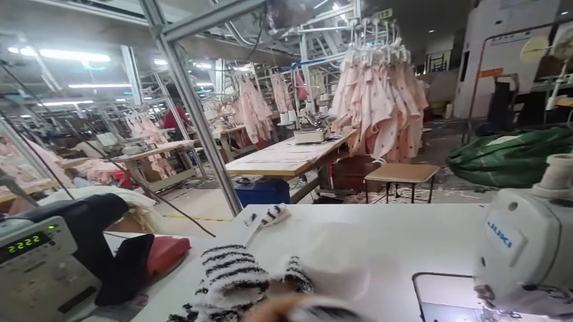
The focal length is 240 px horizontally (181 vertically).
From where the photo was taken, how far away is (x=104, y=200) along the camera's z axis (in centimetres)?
48.0

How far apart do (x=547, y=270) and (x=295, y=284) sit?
0.218 m

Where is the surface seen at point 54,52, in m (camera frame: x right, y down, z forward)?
(-1.819, -1.111, 2.056)

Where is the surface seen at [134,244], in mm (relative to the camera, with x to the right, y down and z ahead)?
(-331, 241, 470)

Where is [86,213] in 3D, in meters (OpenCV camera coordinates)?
(-0.399, 0.137, 0.439)

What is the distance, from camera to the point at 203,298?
220 millimetres

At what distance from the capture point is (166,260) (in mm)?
439

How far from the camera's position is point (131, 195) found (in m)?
1.707

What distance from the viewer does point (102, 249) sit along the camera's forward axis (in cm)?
43.8

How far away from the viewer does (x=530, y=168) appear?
2.078 m

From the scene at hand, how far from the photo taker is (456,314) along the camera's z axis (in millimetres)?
255

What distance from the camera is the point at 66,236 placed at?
37.7 cm

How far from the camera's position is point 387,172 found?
1612 mm
